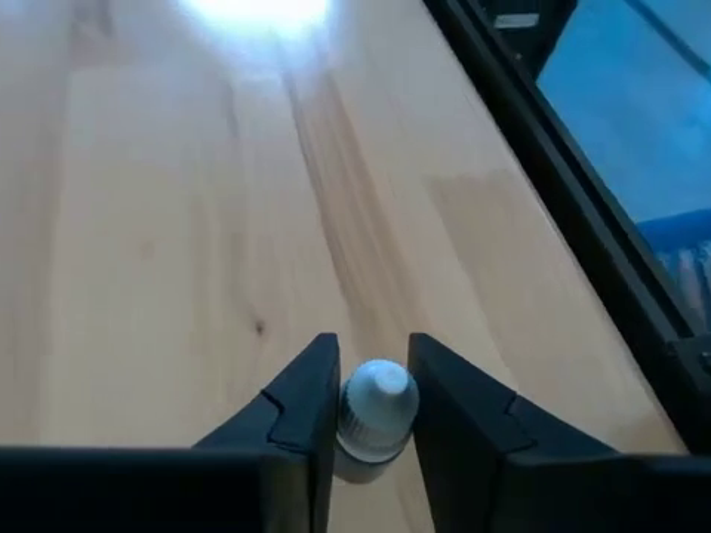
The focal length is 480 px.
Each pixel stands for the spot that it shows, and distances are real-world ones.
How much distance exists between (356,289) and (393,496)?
0.07 m

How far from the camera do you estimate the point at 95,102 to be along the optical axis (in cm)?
19.9

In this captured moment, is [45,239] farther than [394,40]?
No

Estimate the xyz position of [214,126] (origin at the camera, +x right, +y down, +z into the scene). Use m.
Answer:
(-0.060, -0.060, 0.201)

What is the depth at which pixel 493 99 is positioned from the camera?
241mm

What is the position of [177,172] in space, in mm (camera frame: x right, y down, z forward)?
(-70, -37, 184)

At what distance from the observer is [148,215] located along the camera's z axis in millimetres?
171

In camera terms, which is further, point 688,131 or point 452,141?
point 688,131

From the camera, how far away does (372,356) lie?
15.4 centimetres

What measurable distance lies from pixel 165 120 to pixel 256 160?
4.5 centimetres

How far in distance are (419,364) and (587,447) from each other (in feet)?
0.12

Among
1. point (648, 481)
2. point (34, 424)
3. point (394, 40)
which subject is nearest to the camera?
point (648, 481)

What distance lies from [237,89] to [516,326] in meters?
0.16

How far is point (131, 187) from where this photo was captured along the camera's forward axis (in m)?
0.18

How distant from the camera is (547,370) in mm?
160

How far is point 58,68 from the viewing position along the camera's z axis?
0.21 metres

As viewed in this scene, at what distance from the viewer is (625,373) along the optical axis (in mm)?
164

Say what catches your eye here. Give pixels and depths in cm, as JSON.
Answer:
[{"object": "black frame rail", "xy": [588, 178], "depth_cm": 21.0}, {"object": "white cap", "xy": [379, 399], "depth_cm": 8.9}]
